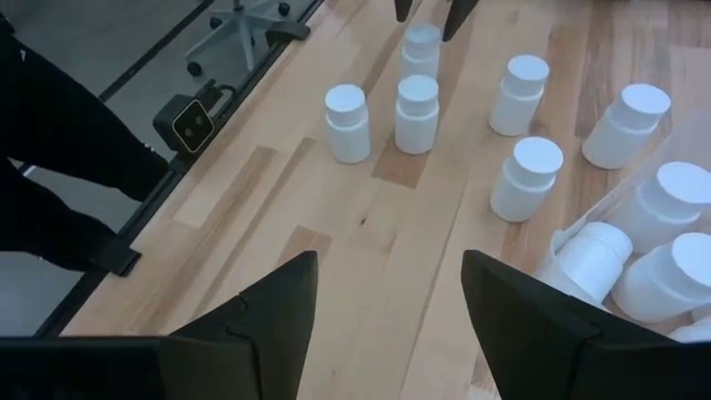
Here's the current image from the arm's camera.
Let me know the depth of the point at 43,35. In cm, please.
~221 centimeters.
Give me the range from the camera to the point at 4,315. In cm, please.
~123 centimeters.
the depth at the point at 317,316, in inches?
~11 inches.
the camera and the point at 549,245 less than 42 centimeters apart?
Yes.
